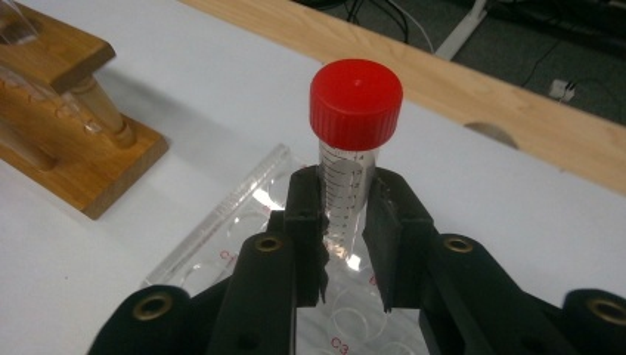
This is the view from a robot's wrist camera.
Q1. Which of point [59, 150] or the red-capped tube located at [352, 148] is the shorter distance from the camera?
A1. red-capped tube located at [352, 148]

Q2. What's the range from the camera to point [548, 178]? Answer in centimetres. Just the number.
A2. 22.1

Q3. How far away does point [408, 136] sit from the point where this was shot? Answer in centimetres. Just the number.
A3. 24.1

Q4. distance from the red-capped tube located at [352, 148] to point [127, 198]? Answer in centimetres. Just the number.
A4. 19.7

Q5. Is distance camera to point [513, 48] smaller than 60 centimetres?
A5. no

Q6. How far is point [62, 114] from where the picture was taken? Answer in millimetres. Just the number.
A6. 229

